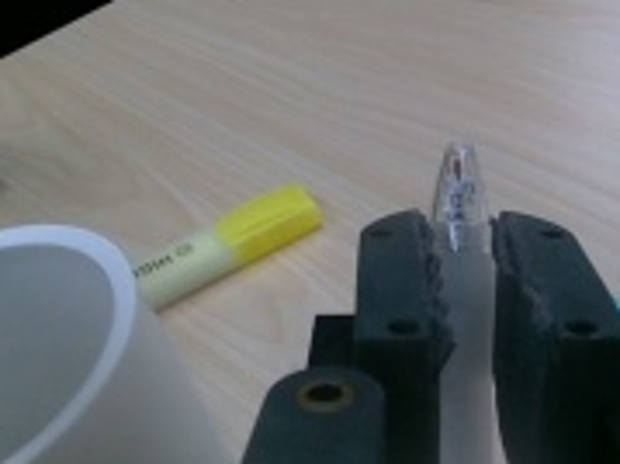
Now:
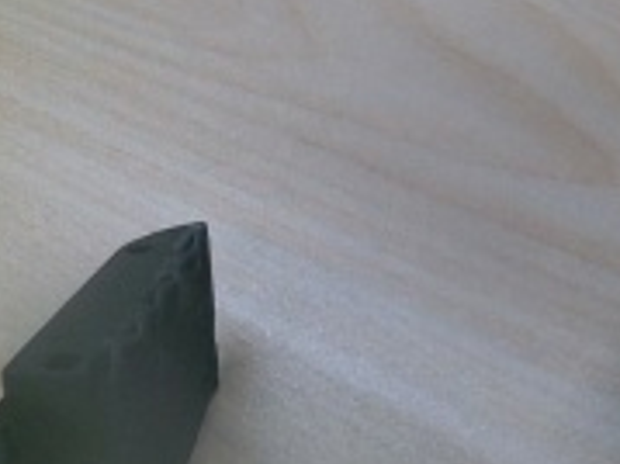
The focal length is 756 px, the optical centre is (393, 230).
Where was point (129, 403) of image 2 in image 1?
on the gripper
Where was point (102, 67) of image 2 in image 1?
out of view
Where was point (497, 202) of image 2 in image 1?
out of view
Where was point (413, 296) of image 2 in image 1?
out of view
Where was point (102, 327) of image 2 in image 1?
on the gripper
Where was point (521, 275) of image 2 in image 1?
out of view
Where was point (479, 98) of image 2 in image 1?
out of view
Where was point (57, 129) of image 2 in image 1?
out of view
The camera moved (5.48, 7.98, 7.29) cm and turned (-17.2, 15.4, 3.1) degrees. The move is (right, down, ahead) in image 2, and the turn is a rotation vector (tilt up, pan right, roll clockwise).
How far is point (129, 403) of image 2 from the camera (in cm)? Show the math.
Match in image 1: it moves with the camera, so can't triangulate
Depth ≈ 6.6 cm
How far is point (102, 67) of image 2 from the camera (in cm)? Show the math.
Match in image 1: out of view, so can't triangulate
Depth ≈ 13.5 cm
